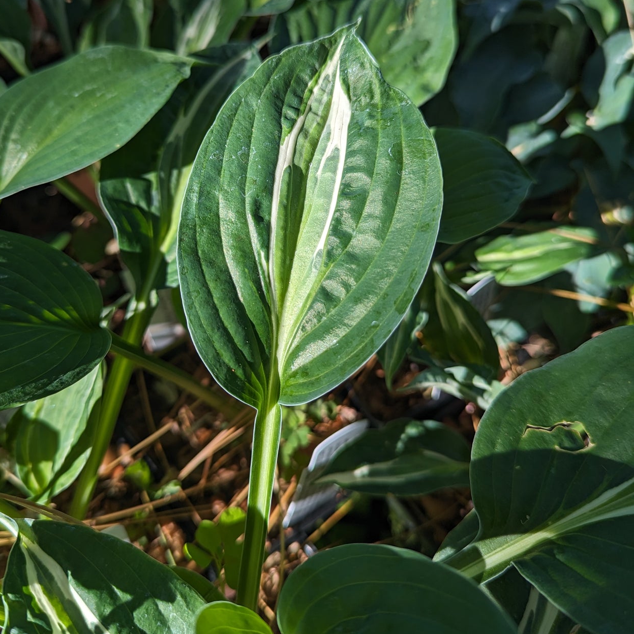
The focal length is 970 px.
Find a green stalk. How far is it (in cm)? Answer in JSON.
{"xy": [260, 499], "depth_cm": 36.1}
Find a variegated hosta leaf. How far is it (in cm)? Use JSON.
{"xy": [307, 222], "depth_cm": 36.2}
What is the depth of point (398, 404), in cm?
50.2
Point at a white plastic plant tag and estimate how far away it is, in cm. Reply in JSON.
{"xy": [318, 459], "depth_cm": 42.7}
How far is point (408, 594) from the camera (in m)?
0.289
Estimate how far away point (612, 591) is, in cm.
30.8
